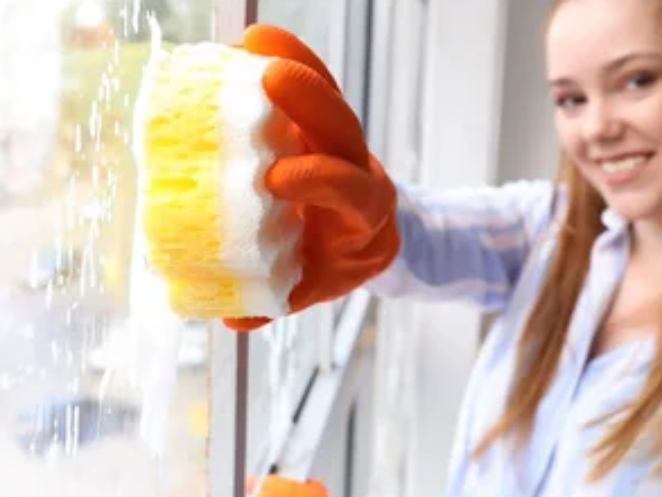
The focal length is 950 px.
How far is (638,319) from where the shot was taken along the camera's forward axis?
0.88 meters

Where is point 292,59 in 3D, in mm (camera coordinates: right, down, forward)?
(-16, -79, 395)

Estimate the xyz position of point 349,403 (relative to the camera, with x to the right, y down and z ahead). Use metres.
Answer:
(0.02, 0.19, 1.19)

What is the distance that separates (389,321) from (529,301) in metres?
0.89

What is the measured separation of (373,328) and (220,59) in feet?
3.91

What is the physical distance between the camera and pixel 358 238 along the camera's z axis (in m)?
0.50

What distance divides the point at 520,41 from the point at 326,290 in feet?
12.3

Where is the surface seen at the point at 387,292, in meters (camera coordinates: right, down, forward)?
(0.05, 0.04, 0.89)

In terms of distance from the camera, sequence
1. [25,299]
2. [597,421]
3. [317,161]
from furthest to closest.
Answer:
[597,421], [317,161], [25,299]

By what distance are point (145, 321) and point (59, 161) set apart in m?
0.09

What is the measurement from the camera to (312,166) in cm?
38

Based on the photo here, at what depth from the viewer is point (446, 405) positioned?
2.05 meters

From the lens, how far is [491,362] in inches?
38.6

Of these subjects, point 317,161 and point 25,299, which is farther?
point 317,161

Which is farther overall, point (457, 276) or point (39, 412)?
point (457, 276)

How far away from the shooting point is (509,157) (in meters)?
4.15

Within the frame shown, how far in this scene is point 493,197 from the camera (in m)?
0.99

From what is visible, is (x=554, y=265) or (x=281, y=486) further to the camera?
(x=554, y=265)

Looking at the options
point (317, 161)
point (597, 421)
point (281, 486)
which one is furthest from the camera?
point (597, 421)

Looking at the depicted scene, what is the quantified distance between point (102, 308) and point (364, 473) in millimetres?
1233

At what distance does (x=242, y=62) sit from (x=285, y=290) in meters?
0.10

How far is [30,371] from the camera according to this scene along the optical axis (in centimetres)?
32

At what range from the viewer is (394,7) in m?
1.40
